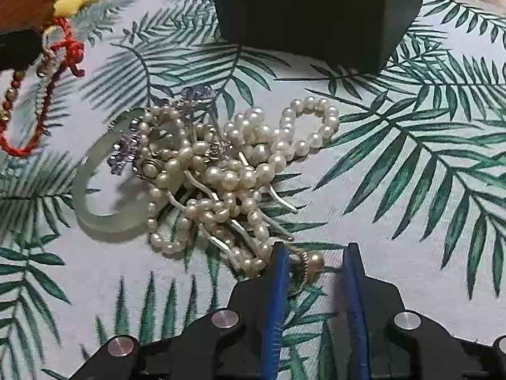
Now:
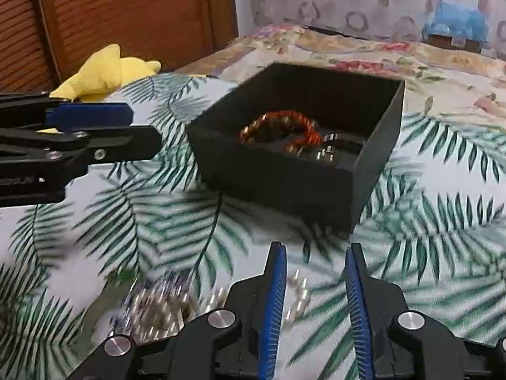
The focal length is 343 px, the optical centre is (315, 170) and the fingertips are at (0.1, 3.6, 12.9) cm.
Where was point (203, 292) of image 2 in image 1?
[220, 122]
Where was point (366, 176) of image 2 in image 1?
[391, 30]
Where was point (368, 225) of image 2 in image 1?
[395, 69]
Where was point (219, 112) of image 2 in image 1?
out of view
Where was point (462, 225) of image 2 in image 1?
[490, 81]
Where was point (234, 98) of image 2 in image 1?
out of view
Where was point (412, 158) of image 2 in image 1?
[436, 26]
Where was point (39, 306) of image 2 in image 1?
[36, 164]
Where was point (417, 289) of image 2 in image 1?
[450, 124]
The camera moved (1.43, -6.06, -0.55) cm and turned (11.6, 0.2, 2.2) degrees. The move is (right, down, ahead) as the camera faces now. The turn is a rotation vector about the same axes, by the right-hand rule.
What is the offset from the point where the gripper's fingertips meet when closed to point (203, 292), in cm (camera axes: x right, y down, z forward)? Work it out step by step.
Same point in image 1: (220, 122)
Lens distortion: too large to triangulate
Estimated depth ≈ 19.1 cm
Right of the camera ≈ -6.8 cm
Down from the camera ≈ 7.5 cm
Offset = (right, down, depth) − fingertips = (-6.8, 7.5, 19.1) − (0.1, 3.6, 12.9) = (-6.9, 3.9, 6.2) cm
Would the fingertips close on that exact spot? no
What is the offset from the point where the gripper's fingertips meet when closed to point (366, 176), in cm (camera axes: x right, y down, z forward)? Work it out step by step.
Same point in image 1: (391, 30)
Lens distortion: too large to triangulate
Estimated depth ≈ 21.6 cm
Right of the camera = (x − centre x) × depth ÷ focal length = (366 − 315) × 21.6 ÷ 343 = 3.2 cm
Down from the camera = (y − centre y) × depth ÷ focal length = (176 − 170) × 21.6 ÷ 343 = 0.4 cm
Offset = (right, down, depth) − fingertips = (3.2, 0.4, 21.6) − (0.1, 3.6, 12.9) = (3.1, -3.2, 8.7) cm
Would the fingertips close on that exact spot? no
